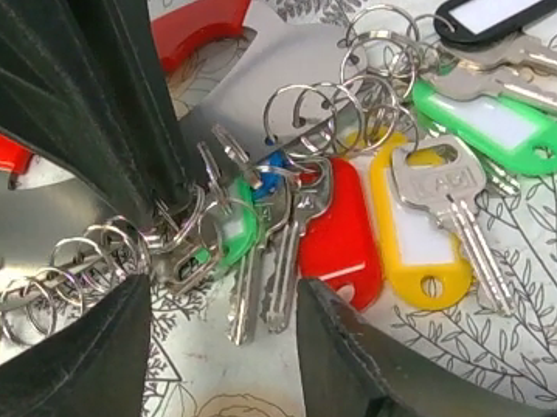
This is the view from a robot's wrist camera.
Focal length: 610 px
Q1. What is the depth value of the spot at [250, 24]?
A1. 0.216 m

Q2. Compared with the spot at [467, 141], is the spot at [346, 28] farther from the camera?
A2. yep

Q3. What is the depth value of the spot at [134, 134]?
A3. 0.155 m

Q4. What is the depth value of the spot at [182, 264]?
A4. 0.172 m

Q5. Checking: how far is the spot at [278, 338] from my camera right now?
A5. 0.165 m

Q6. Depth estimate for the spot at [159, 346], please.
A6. 0.172 m

